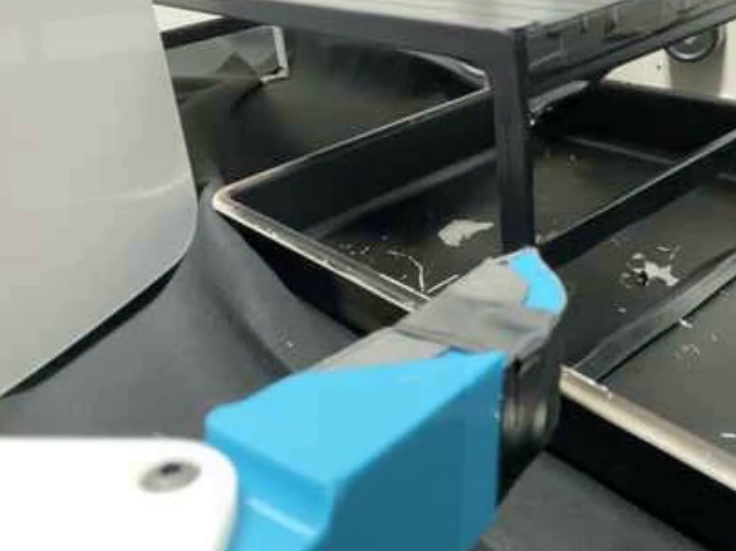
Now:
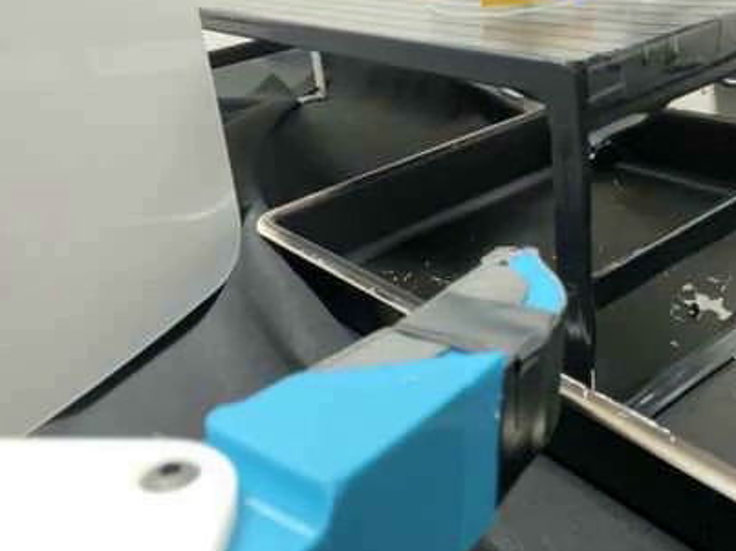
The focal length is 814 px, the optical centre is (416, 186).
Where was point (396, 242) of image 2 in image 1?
[354, 217]
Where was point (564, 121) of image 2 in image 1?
[505, 88]
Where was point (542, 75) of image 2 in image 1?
[486, 43]
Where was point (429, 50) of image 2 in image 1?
[376, 21]
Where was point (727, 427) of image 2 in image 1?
[670, 387]
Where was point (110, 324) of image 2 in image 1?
[63, 300]
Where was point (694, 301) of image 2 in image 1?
[643, 269]
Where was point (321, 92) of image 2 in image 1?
[284, 71]
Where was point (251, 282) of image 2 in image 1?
[207, 256]
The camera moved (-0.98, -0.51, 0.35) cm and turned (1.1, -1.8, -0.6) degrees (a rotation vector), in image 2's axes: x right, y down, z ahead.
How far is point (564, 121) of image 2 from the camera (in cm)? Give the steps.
Same point in image 1: (505, 88)
Lens distortion: small
Corrected for the turn = (505, 88) rotated by (-1.1, 1.8, 0.6) degrees = (532, 105)
Shift in x = 532 − 564 = -32 px
Pixels from centre = 532 − 416 = 116 px
Depth = (focal length × move right − pixels from centre × move ahead) ÷ shift = (814 × (-0.98) − 116 × 0.35) ÷ (-32) = (-797.72 − 40.6) ÷ (-32) = -838.32 ÷ (-32) = 26.2 cm
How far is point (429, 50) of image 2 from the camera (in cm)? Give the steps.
Same point in image 1: (376, 21)
Lens distortion: small
Corrected for the turn = (376, 21) rotated by (-1.1, 1.8, 0.6) degrees = (403, 37)
Shift in x = 403 − 429 = -26 px
Pixels from centre = 403 − 416 = -13 px
Depth = (focal length × move right − pixels from centre × move ahead) ÷ shift = (814 × (-0.98) − (-13) × 0.35) ÷ (-26) = (-797.72 − (-4.55)) ÷ (-26) = -793.17 ÷ (-26) = 30.5 cm
